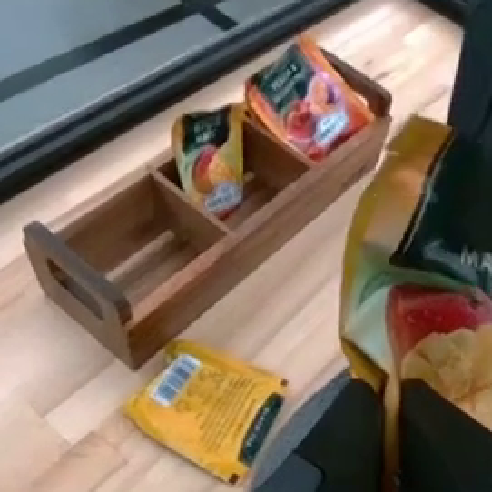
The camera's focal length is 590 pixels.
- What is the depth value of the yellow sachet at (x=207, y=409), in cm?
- 32 centimetres
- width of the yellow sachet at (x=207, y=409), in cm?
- 7 centimetres
